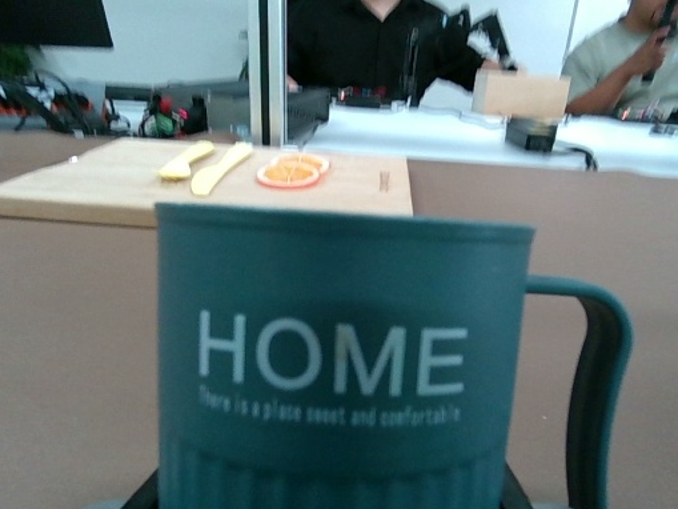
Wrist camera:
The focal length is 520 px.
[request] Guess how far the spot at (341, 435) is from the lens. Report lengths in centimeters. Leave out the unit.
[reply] 7.7
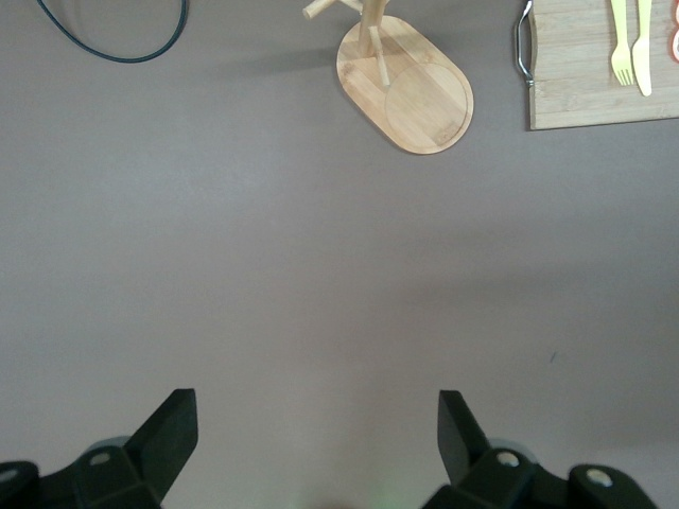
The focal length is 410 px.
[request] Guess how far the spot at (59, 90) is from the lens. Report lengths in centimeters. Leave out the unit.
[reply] 59.7
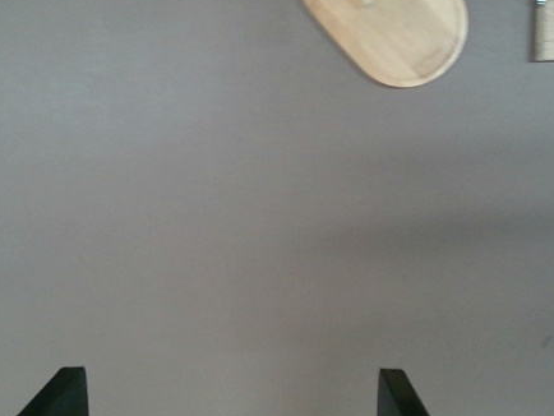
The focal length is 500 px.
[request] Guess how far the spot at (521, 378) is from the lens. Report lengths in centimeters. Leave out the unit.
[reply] 66.6
